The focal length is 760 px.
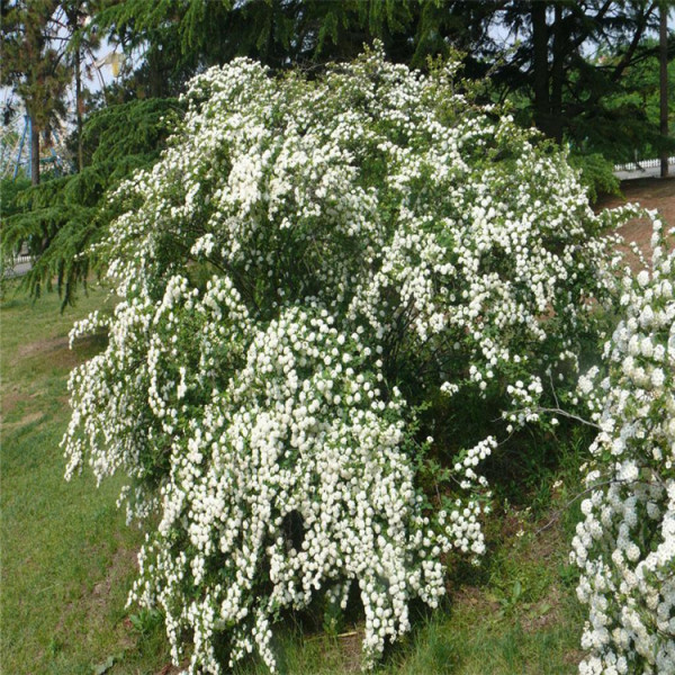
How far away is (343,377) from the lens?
3.99 m

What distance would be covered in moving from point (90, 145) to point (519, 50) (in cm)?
1318

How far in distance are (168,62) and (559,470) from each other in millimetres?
9637

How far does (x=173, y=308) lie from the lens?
14.4 ft

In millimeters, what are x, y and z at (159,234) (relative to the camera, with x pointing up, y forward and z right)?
(651, 4809, -1127)

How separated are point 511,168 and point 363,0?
433cm

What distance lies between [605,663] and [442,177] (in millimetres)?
2840

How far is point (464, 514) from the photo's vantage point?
3.89 metres

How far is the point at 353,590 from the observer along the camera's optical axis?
4.48 m

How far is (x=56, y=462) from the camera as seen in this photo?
8.24 meters

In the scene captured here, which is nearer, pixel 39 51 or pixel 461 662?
pixel 461 662

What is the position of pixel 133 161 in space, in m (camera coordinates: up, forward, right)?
(2.42, 10.44, -2.80)

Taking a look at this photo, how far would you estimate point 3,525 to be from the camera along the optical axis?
7000mm

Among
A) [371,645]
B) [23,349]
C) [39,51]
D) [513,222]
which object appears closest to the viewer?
[371,645]

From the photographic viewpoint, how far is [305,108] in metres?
5.58

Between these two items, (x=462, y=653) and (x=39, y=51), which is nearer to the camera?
(x=462, y=653)

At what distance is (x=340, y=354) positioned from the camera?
4148 millimetres

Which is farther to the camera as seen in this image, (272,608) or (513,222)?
(513,222)

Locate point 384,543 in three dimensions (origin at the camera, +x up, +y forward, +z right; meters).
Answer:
(-1.01, 3.71, 0.23)

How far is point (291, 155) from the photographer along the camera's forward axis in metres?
4.27

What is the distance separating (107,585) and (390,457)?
284cm

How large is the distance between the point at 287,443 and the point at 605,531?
1711 mm

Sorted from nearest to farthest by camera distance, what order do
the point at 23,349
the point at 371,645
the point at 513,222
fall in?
the point at 371,645 → the point at 513,222 → the point at 23,349
